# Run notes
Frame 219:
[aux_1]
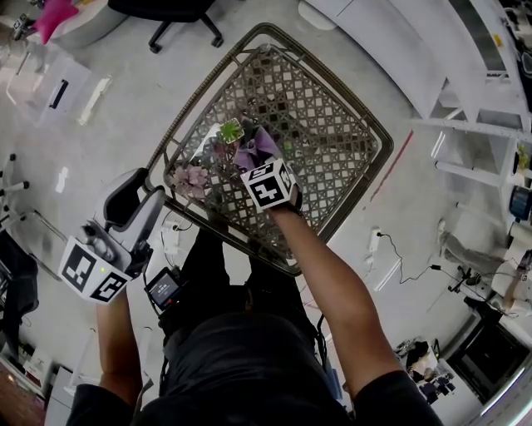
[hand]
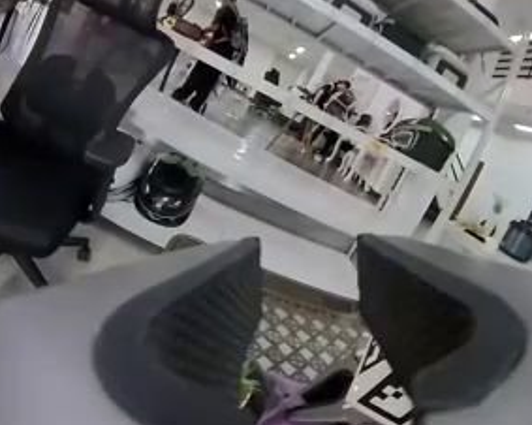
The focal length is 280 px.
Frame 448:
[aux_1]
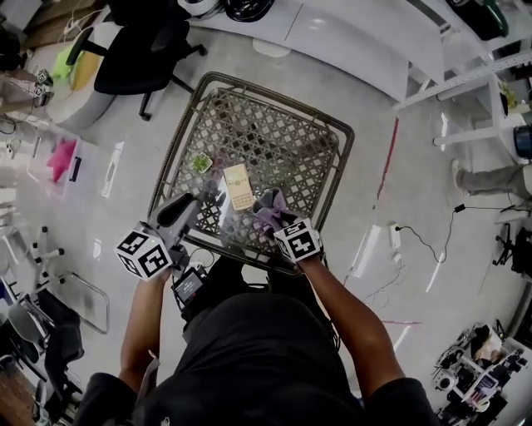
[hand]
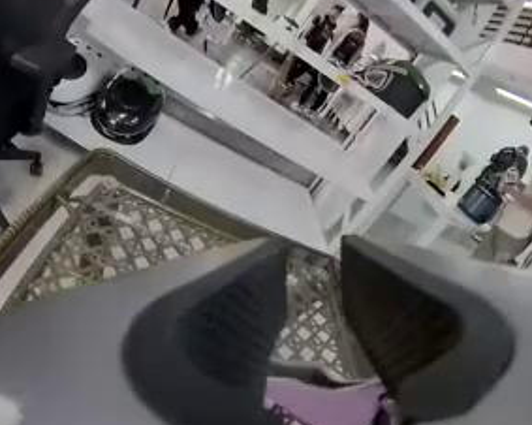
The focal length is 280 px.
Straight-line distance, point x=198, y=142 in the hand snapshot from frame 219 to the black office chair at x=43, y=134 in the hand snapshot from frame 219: 66 centimeters.
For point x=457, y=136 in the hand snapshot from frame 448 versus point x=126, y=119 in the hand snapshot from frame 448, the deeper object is point x=457, y=136 in the hand snapshot from frame 448.
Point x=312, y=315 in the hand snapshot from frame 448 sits 57 centimeters from the camera.
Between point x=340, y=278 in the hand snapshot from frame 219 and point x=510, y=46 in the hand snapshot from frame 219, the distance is 168 centimeters.
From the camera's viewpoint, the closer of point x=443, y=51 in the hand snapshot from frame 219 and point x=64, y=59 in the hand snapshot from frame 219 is point x=64, y=59 in the hand snapshot from frame 219.
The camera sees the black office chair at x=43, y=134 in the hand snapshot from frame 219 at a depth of 87 centimeters.
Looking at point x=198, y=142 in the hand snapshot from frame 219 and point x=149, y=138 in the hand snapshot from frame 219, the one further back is point x=149, y=138 in the hand snapshot from frame 219.
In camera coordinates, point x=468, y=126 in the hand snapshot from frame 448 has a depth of 441 centimeters.
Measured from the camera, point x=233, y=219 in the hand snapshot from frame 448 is 63 centimeters away.
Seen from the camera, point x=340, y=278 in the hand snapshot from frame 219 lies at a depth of 181 centimeters.
